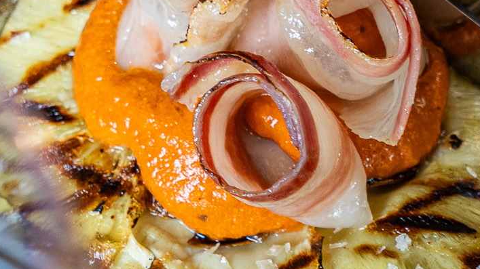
- How far away does the rolled cured ham at (328, 48) sit from the point where this was shot, in millimetres? Number only.
= 238
